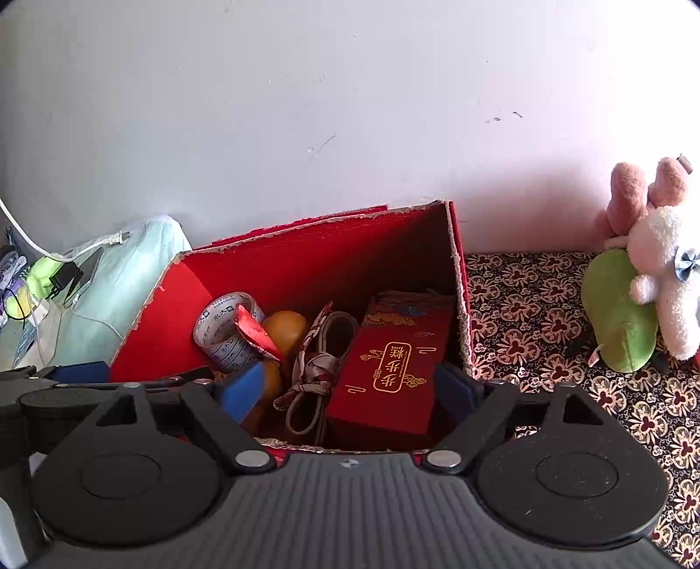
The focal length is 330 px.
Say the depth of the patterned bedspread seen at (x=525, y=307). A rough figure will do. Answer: about 31 centimetres
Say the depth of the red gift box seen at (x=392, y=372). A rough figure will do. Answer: about 25 centimetres
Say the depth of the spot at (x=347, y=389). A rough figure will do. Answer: about 25 centimetres
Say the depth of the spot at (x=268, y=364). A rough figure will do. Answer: about 30 centimetres
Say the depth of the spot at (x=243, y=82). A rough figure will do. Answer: about 31 centimetres
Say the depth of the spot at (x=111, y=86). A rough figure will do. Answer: about 33 centimetres
